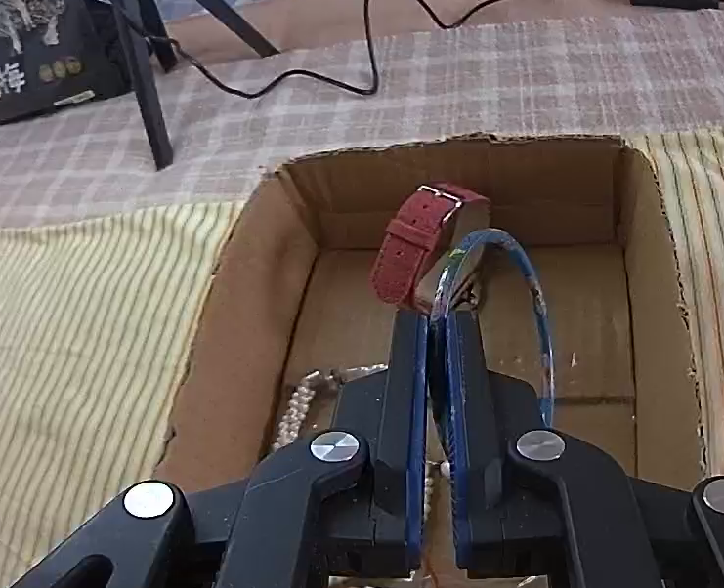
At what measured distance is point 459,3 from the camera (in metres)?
0.421

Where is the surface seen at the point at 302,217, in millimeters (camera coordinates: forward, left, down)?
(291, 29, -37)

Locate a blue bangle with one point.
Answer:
[530,305]

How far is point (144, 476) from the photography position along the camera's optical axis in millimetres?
270

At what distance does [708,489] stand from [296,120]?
1.192 ft

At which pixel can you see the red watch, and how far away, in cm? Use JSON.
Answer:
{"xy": [421, 252], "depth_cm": 22.5}

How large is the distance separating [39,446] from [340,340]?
0.610 ft

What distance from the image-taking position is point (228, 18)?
0.422m

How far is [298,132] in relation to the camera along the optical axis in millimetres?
384

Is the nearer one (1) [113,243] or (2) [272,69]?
(1) [113,243]

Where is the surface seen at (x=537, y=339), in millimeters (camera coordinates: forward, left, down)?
(246, -73, 21)

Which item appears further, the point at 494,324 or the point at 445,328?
the point at 494,324

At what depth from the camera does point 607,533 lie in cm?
6.4

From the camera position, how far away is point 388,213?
0.922 feet

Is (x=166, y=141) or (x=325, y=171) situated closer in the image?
(x=325, y=171)

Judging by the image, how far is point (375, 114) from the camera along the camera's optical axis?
0.372 m

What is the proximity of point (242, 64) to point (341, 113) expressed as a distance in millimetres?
127

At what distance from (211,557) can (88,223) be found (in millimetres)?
361

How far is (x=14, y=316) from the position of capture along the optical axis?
1.183 ft
